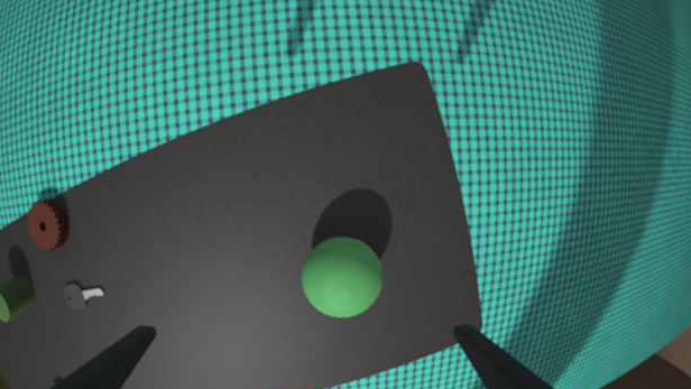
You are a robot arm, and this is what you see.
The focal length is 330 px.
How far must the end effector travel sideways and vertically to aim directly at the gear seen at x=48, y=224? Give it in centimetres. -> Slide 23.4 centimeters to the left and 0.9 centimeters up.
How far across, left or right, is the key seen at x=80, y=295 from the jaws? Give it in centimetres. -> My estimate is 22.0 centimeters to the left.
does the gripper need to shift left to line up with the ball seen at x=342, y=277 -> no
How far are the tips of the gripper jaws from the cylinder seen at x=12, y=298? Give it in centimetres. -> 32.1 centimeters from the fingertips.
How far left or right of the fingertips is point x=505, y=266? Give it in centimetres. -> 17.8 centimeters to the right to line up with point x=505, y=266.
